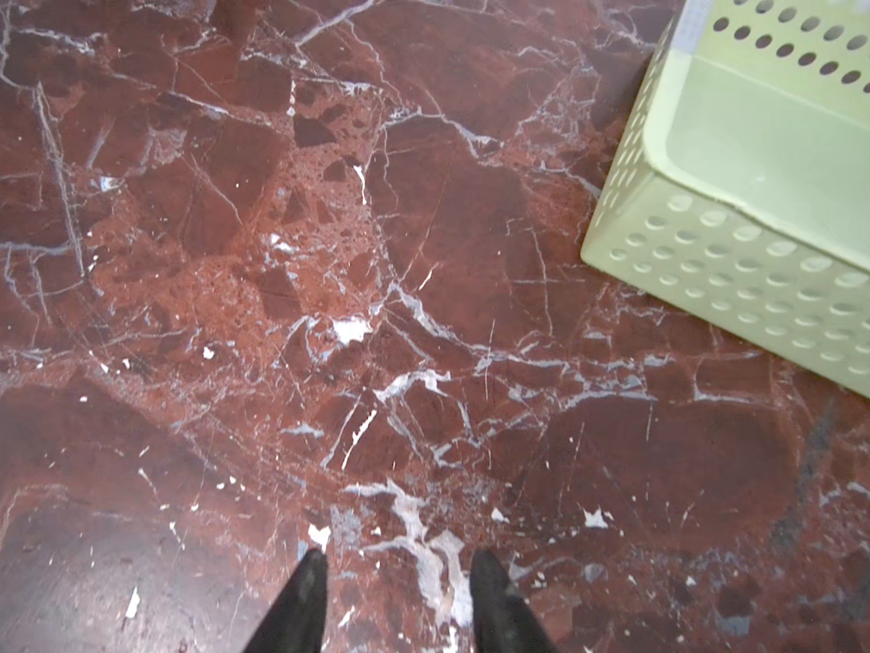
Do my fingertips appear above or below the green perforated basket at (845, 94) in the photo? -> below
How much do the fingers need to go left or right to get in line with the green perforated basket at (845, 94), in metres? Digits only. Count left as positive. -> -0.310
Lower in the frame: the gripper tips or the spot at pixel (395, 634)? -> the spot at pixel (395, 634)
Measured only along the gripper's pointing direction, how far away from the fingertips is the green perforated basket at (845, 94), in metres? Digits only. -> 0.243
